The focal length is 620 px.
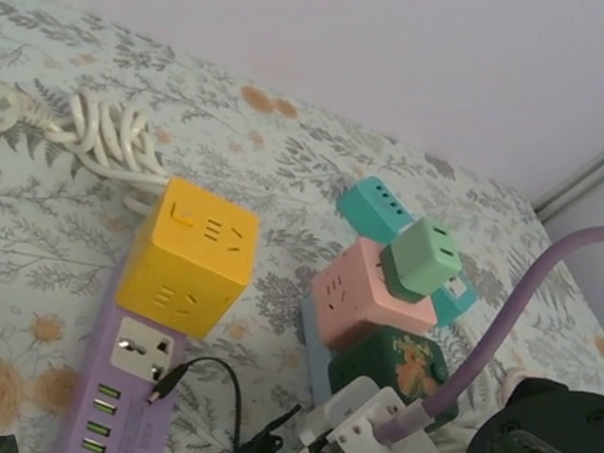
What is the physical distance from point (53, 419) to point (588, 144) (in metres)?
0.82

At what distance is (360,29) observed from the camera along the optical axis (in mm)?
661

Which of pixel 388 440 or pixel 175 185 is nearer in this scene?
pixel 388 440

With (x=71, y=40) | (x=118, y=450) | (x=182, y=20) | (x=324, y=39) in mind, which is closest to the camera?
(x=118, y=450)

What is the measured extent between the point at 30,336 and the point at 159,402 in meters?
0.08

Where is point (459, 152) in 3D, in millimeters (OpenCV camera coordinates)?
(209, -99, 863)

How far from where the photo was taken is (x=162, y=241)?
0.32 meters

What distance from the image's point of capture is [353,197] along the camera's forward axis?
61.3 cm

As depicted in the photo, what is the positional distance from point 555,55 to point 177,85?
0.45 m

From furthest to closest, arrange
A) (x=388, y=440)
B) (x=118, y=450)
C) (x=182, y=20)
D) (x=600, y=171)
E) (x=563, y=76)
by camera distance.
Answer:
(x=600, y=171) → (x=563, y=76) → (x=182, y=20) → (x=118, y=450) → (x=388, y=440)

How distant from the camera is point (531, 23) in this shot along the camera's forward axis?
2.332ft

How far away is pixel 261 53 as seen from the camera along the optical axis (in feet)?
2.15

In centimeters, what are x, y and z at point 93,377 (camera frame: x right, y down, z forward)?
(-10.9, 7.9, 31.2)

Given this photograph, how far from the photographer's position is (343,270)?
44.7cm

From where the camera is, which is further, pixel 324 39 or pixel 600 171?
pixel 600 171

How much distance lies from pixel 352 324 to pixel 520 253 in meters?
0.48

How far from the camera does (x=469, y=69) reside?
29.38 inches

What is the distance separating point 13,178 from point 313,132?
362 millimetres

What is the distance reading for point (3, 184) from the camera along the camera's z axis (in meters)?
0.39

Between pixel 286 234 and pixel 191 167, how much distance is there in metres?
0.10

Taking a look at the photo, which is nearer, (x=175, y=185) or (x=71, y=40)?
(x=175, y=185)

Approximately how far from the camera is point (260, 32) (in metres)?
0.64

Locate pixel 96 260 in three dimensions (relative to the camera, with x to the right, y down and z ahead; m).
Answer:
(-0.136, 0.022, 0.398)
